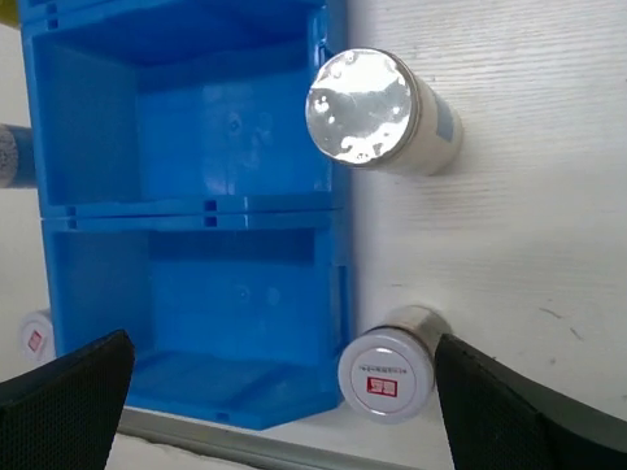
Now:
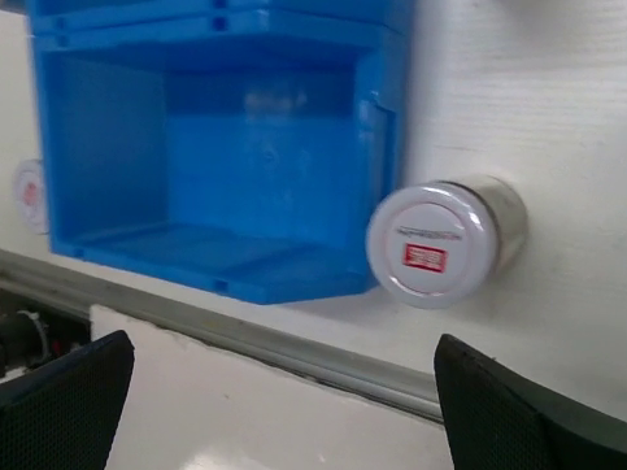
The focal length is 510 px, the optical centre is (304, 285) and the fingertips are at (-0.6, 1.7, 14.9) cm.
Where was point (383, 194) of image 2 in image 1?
[344, 332]
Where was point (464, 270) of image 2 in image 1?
[411, 394]
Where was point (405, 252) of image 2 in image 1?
[367, 383]
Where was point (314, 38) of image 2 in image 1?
[283, 228]
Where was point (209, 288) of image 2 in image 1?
[212, 420]
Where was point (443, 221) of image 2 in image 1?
[392, 360]
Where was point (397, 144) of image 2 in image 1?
[349, 288]
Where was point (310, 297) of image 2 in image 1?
[296, 418]
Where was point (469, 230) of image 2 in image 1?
[412, 365]
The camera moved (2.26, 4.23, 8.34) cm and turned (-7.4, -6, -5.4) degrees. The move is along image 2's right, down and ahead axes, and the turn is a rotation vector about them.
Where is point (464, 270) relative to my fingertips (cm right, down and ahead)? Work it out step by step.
In image 1: (411, 394)
Lens distortion: small
Corrected for the turn = (411, 394) rotated by (7.4, 6, 5.4) degrees = (458, 341)
Parallax in y = 341 − 270 = 71 px
Pixels from centre = 341 − 285 = 56 px
Depth = (focal length × move down − pixels from centre × move ahead) / parallax = (510 × 4.23 − 56 × 8.34) / 71 = (2157.3 − 467.04) / 71 = 1690.26 / 71 = 23.8 cm
Right of the camera = (x − centre x) × depth / focal length = (464 − 304) × 23.8 / 510 = 7.5 cm
Down from the camera = (y − centre y) × depth / focal length = (270 − 285) × 23.8 / 510 = -0.7 cm
From the fingertips = (right, down, depth) − fingertips = (7.5, -0.7, 23.8) − (-0.6, 1.7, 14.9) = (8.1, -2.4, 8.9) cm
Between the fingers? no
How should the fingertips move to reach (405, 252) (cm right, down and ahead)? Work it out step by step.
In image 1: (367, 383)
Lens distortion: small
Corrected for the turn = (367, 383) rotated by (7.4, 6, 5.4) degrees = (414, 325)
Parallax in y = 325 − 252 = 73 px
Pixels from centre = 325 − 285 = 40 px
Depth = (focal length × move down − pixels from centre × move ahead) / parallax = (510 × 4.23 − 40 × 8.34) / 73 = (2157.3 − 333.6) / 73 = 1823.7 / 73 = 25.0 cm
Right of the camera = (x − centre x) × depth / focal length = (405 − 304) × 25.0 / 510 = 5.0 cm
Down from the camera = (y − centre y) × depth / focal length = (252 − 285) × 25.0 / 510 = -1.6 cm
From the fingertips = (right, down, depth) − fingertips = (5.0, -1.6, 25.0) − (-0.6, 1.7, 14.9) = (5.6, -3.3, 10.1) cm
Between the fingers? no
